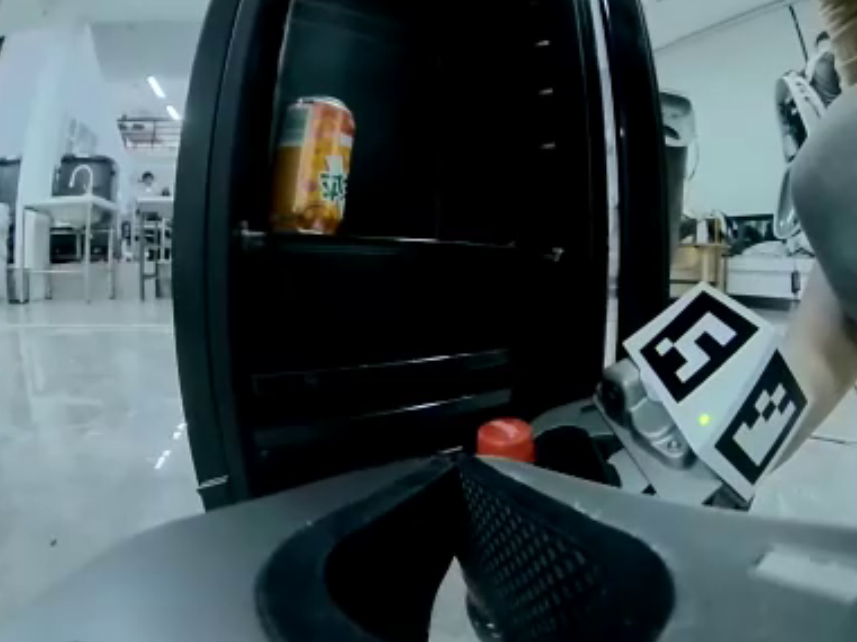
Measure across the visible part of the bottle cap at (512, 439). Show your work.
Physical span ≈ 3.0 cm
Opposite edges: (476, 439), (533, 439)
Span in the image = 533 - 476 = 57 px
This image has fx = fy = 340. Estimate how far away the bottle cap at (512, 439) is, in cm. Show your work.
Distance from the camera = focal length * physical span / span in the image = 340 * 3.0 / 57 = 17.9 cm
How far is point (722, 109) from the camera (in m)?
2.41
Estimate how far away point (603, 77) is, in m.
0.34
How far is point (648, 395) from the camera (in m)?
0.17
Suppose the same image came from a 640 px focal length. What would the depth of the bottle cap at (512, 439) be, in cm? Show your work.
Distance from the camera = focal length * physical span / span in the image = 640 * 3.0 / 57 = 33.7 cm
